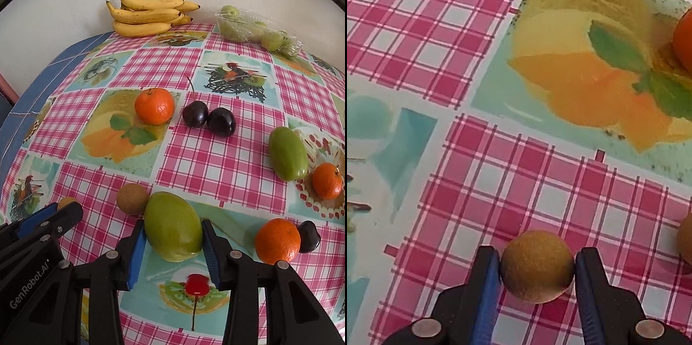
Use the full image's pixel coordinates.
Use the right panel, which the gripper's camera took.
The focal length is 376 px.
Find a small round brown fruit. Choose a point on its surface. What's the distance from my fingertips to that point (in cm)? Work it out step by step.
Where the fingertips would meet: pixel (532, 256), depth ~ 13.1 cm
Small round brown fruit: pixel (536, 275), depth ~ 11.4 cm
Ahead = object depth - fingertip depth = 11.4 - 13.1 = -1.7 cm
Right of the fingertips ~ 0.1 cm
Down from the fingertips ~ 0.2 cm
Straight-line distance = sqrt(ahead**2 + right**2 + down**2) = sqrt((-1.7)**2 + 0.1**2 + 0.2**2) = 1.7 cm
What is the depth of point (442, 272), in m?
0.13
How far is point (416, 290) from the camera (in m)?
0.12
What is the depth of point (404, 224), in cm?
13.3
